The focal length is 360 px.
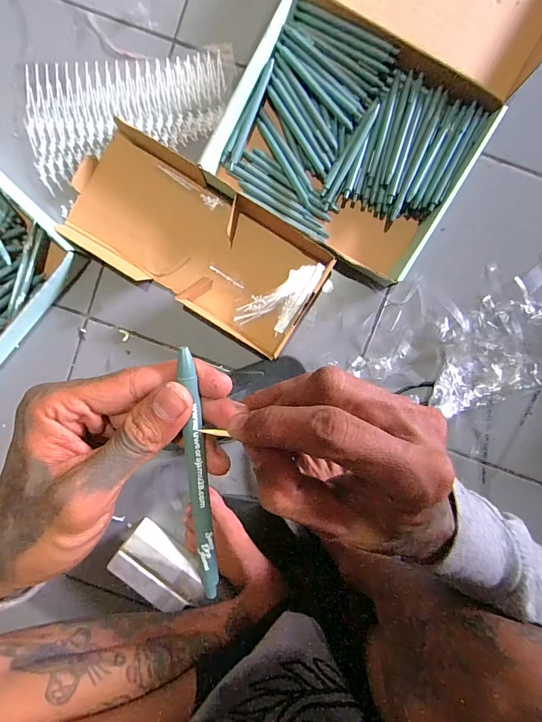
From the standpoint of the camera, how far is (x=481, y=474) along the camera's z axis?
0.53 meters

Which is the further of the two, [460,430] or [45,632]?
[460,430]

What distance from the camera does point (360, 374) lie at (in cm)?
52.2

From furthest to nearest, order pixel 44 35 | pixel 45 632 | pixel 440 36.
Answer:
pixel 44 35 > pixel 440 36 > pixel 45 632

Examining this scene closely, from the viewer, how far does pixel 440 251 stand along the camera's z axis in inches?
19.99

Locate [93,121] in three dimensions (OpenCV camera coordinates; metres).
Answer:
(-0.248, -0.335, 0.507)

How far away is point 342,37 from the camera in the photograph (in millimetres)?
463

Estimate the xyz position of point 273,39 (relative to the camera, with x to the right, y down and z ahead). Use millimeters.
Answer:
(3, -405, 457)

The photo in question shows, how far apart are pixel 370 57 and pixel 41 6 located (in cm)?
45.1

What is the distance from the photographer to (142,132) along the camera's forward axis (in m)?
0.51

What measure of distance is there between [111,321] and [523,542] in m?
0.54

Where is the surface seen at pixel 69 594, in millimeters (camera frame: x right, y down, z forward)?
(-325, 377, 586)

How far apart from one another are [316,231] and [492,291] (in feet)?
0.85

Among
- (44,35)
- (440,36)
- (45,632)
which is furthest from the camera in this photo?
(44,35)

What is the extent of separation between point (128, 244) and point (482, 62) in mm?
506

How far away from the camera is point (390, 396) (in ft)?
0.53

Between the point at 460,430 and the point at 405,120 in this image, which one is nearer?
the point at 405,120

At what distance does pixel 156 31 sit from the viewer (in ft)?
1.62

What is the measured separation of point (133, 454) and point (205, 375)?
0.05m

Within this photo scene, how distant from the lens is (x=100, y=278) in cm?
53.4

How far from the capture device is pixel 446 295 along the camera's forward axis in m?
0.51

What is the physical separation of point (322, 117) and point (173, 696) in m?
0.65

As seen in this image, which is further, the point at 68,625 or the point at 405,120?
the point at 405,120
